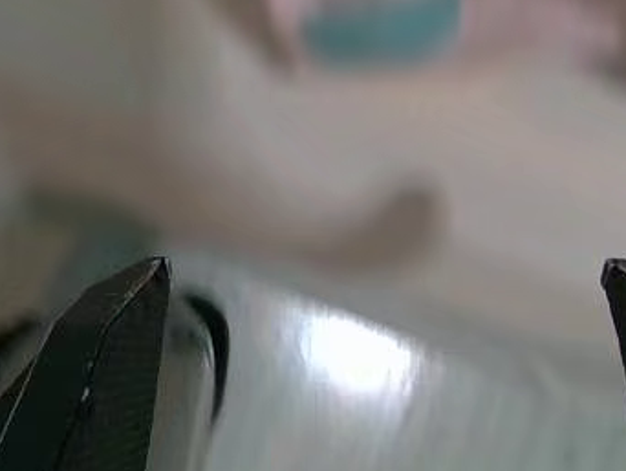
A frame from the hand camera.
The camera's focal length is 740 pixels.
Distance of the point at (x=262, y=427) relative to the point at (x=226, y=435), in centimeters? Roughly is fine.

3 centimeters

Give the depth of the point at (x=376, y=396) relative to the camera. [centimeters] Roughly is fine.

60 centimeters

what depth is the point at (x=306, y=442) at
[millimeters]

593 millimeters

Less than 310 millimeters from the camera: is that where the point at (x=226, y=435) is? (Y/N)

N

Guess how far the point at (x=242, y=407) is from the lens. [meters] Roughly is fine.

0.59 meters

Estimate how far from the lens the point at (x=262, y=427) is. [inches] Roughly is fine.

23 inches

